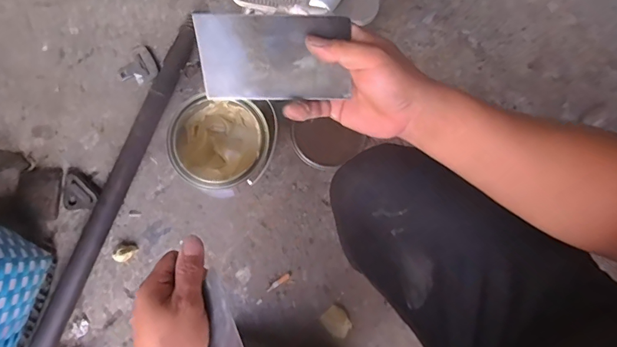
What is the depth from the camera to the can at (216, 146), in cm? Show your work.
Opposite edges: (166, 146), (275, 146)
True size across the line of sight: about 18.6 cm
Size in the image = 275 - 166 = 109 px
Focal length: about 410 px
Distance from the camera = focal length * true size / size in the image = 410 * 18.6 / 109 = 70.0 cm
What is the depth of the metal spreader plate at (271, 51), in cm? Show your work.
Opposite edges: (194, 31), (351, 35)
True size across the line of sight: about 13.7 cm
Size in the image = sqrt((351 - 194)^2 + (35 - 31)^2) = 157 px
Distance from the camera = focal length * true size / size in the image = 410 * 13.7 / 157 = 35.8 cm
